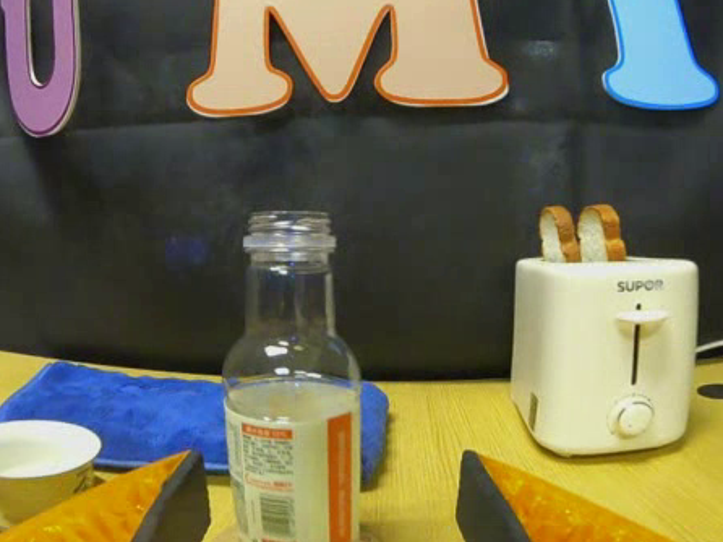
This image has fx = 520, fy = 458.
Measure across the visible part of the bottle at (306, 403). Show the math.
True span ≈ 6.0 cm
Edges: (226, 405), (361, 402)
Span in the image = √((361 - 226)² + (405 - 402)²) = 135 px
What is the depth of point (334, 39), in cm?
56.5
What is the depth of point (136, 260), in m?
0.620
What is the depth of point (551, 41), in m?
0.551
